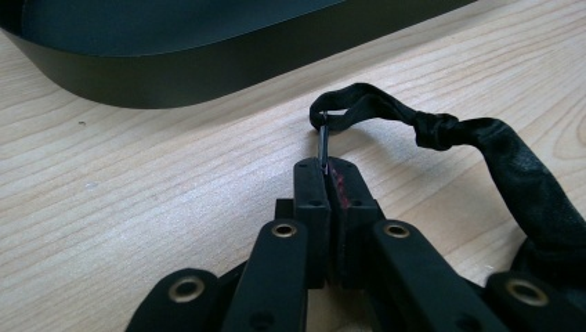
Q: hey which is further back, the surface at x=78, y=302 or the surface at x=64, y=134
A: surface at x=64, y=134
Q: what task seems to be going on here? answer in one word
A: threading
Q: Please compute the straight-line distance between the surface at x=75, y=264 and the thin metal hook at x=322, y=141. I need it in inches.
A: 3.7
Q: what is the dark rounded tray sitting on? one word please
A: table
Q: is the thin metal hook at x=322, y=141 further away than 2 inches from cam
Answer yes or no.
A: yes
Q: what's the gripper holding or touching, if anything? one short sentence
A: it's holding a thin metal piece that goes up to a loop of black fabric.
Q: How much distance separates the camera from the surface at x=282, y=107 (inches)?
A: 5.2
